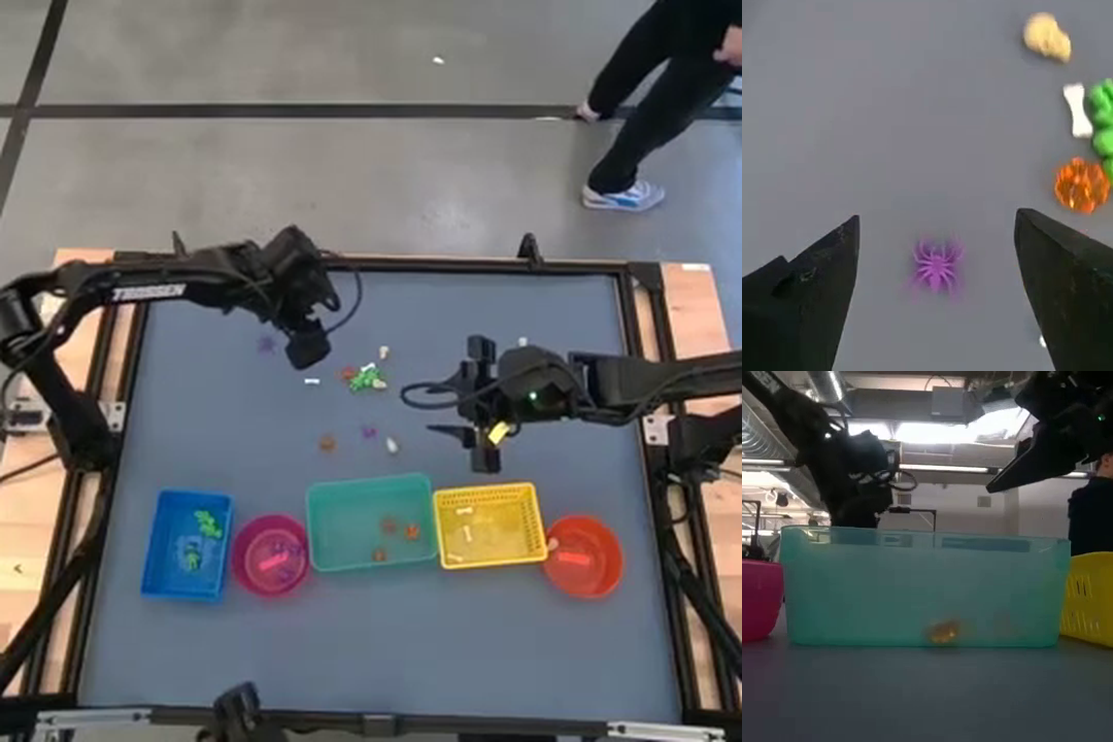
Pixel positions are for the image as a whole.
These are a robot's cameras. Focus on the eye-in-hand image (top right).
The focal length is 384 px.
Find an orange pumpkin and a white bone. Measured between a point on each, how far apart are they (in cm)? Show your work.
Orange pumpkin: pixel (1081, 186), depth ≈ 17.4 cm
White bone: pixel (1076, 110), depth ≈ 18.4 cm
Gap in the image plane ≈ 3.6 cm
Depth gap = 18.4 − 17.4 = 1.0 cm
Total distance = √(gap in the image plane² + depth gap²) = √(3.6² + 1.0²) = 3.7 cm
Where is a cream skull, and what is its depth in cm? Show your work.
Location: (1047, 36)
Opposite edges: (1026, 24), (1070, 47)
Apparent span = √((1070 − 1026)² + (47 − 24)²) = 50 px
Actual span ≈ 2.4 cm
Distance = focal length × actual span ÷ apparent span = 384 × 2.4 ÷ 50 = 18.4 cm
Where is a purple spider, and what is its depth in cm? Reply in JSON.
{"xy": [935, 265], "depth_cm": 17.5}
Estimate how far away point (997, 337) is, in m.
0.172
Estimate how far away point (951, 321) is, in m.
0.174
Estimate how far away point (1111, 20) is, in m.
0.195
